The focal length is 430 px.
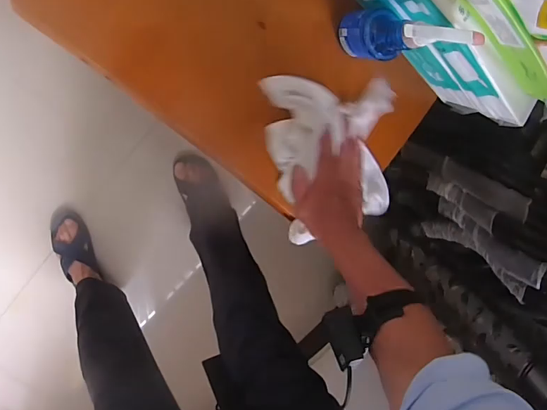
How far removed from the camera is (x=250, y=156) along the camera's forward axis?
58.5 centimetres

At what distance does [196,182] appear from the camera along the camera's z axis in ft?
3.272

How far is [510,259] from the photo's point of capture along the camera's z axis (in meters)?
0.560

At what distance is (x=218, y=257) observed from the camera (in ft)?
2.645

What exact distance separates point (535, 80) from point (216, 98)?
41.9 cm

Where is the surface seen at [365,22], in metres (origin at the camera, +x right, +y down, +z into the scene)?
(0.126, -0.220, 0.498)

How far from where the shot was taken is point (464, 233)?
699 mm

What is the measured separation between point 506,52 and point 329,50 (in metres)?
0.247

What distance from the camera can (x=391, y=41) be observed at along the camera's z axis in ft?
1.609

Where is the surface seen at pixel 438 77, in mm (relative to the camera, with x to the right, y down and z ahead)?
(254, -177, 588)

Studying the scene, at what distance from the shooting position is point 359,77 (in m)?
0.595

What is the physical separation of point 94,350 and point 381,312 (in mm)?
557

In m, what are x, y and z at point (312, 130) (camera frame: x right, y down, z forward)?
(0.054, -0.098, 0.576)

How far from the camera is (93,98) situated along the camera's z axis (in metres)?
0.886

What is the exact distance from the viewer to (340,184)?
602 millimetres

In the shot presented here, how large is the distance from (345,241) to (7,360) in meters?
1.119
